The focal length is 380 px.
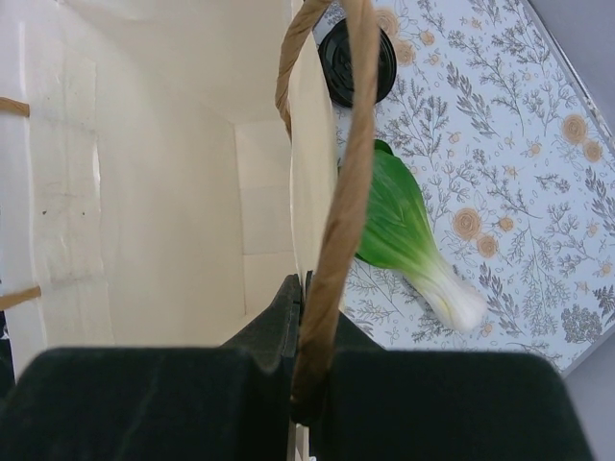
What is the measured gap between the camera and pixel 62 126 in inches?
7.81

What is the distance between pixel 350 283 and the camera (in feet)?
1.46

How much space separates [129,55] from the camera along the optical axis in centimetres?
23.4

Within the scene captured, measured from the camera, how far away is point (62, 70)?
0.20 meters

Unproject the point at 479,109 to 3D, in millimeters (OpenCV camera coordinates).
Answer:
(217, -157, 473)

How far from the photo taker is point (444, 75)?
1.520ft

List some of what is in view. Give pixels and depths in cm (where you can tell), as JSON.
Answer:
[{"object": "bok choy", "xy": [404, 230], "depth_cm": 38.8}, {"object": "bag wall", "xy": [163, 163], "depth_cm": 27.1}, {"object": "loose black lid", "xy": [338, 63], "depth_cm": 40.8}, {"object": "brown twisted handle", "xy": [346, 173]}]

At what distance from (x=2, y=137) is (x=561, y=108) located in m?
0.59

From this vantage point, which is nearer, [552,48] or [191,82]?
[191,82]

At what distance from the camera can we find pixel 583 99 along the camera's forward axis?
1.647 ft

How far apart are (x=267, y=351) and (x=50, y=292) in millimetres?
164

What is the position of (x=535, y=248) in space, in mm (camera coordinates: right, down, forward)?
(298, 18, 490)

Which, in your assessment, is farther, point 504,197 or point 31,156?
point 504,197

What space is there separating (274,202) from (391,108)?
0.19 metres

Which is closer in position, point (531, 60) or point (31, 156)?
point (31, 156)

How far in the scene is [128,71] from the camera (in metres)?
0.24

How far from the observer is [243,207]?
38.1 cm

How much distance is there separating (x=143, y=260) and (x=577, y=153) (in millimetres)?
546
